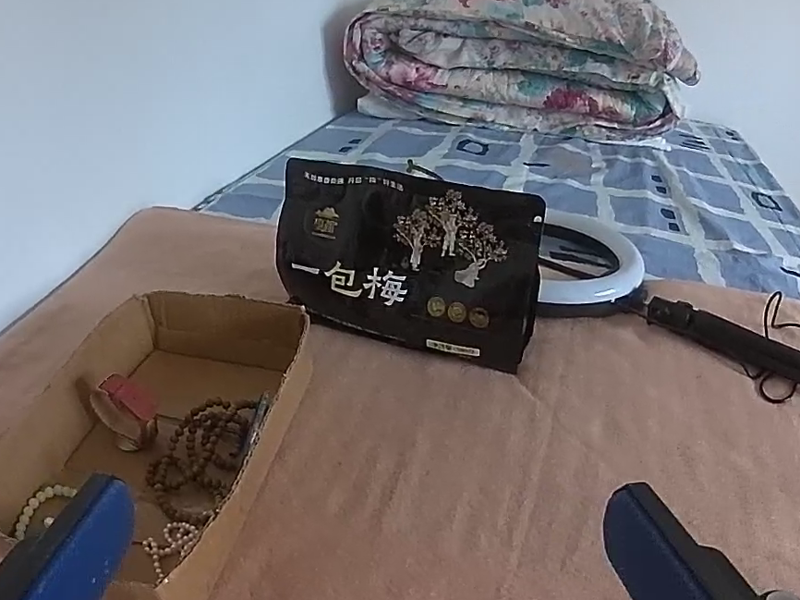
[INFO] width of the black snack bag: 14 centimeters
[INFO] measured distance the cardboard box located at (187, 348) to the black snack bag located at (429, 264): 23 centimeters
